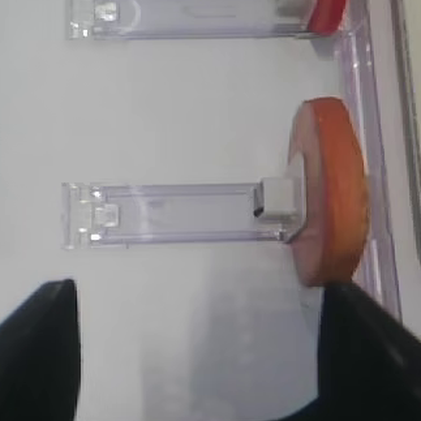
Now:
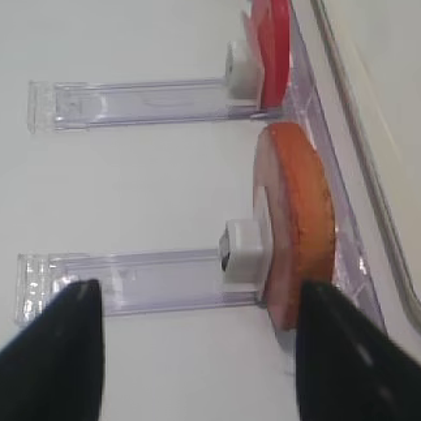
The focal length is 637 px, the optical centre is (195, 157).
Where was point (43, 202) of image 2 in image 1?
[83, 124]
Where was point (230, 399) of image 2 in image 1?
[251, 327]
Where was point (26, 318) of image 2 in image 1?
[72, 242]
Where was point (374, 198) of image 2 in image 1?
[409, 138]
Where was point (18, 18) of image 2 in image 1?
out of view
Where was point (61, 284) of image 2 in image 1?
[103, 211]
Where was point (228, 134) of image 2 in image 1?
[270, 56]
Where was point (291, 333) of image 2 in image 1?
[311, 270]
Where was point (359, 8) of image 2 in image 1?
out of view
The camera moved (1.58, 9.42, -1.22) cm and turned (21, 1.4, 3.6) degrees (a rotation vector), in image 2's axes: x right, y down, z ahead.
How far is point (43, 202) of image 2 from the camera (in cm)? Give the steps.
In image 1: (83, 124)
Lens distortion: small
With the camera's turn undone = (83, 124) rotated by (-21, -1.4, -3.6) degrees = (66, 373)
Shift in y = 373 - 202 = 171 px
Pixels from centre = 373 - 157 = 216 px
Depth = (focal length * move down - pixels from centre * move ahead) / shift = (637 * 9.42 - 216 * (-1.22)) / 171 = (6000.54 - (-263.52)) / 171 = 6264.06 / 171 = 36.6 cm
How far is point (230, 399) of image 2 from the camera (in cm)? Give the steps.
In image 1: (251, 327)
Lens distortion: small
With the camera's turn undone = (251, 327) rotated by (-21, -1.4, -3.6) degrees = (265, 613)
Shift in y = 613 - 399 = 214 px
Pixels from centre = 613 - 157 = 456 px
Depth = (focal length * move down - pixels from centre * move ahead) / shift = (637 * 9.42 - 456 * (-1.22)) / 214 = (6000.54 - (-556.32)) / 214 = 6556.86 / 214 = 30.6 cm
